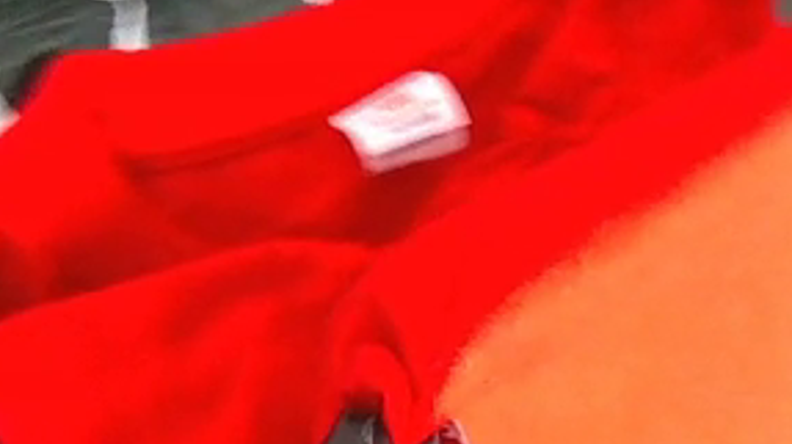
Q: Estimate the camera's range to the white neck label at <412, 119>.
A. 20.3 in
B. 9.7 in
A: B
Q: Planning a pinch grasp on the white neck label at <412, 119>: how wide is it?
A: 0.7 in
